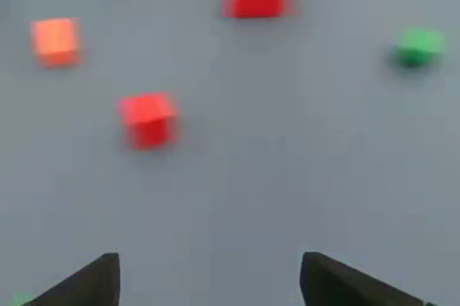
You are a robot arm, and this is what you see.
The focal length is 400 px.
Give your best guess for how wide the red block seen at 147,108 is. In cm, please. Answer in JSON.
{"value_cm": 3.7}

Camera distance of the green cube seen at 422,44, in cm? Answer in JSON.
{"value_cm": 34.3}

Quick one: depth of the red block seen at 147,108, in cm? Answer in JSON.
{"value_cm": 29.2}

